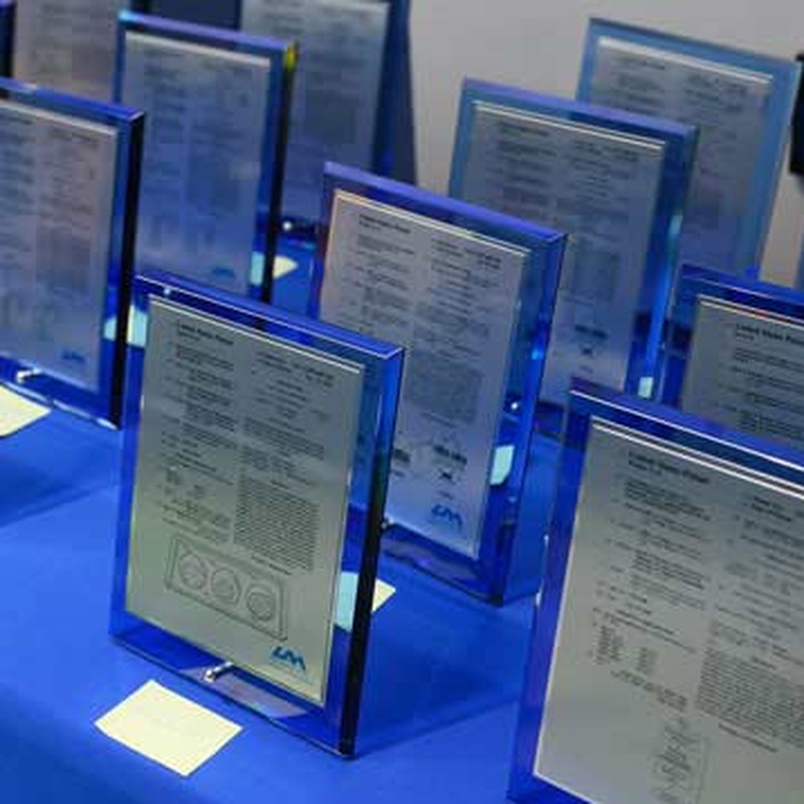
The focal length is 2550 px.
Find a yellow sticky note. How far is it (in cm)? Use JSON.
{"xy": [167, 728], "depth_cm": 140.9}
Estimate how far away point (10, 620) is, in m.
1.493
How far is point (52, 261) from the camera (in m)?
1.681
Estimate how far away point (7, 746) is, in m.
1.444
